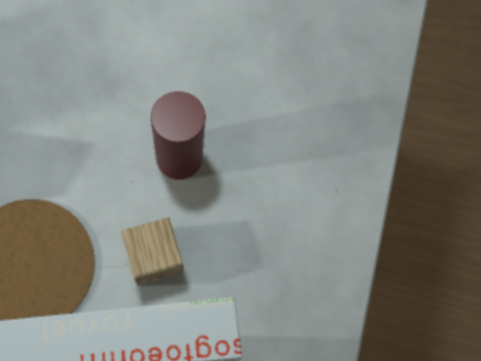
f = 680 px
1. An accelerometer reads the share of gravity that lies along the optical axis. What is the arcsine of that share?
72°
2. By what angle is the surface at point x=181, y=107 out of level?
0°
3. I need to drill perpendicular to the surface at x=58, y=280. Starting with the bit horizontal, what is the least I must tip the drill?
90°
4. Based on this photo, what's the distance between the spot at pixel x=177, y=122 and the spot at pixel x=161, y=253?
3.8 in
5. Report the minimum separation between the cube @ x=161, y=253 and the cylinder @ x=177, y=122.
1.6 in
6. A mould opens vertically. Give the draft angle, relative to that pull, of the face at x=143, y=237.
90°
